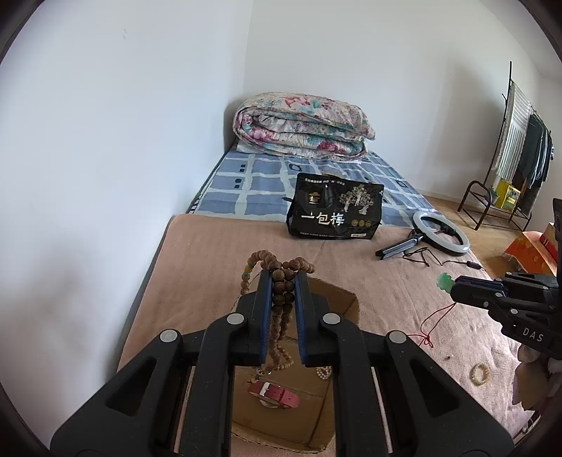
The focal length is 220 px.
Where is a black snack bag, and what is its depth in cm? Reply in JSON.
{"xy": [328, 207], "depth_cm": 50.3}
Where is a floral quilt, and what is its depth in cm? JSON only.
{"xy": [278, 122], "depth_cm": 98.2}
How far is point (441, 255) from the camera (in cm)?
52.8
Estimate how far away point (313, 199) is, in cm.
49.2
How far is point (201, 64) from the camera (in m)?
0.502
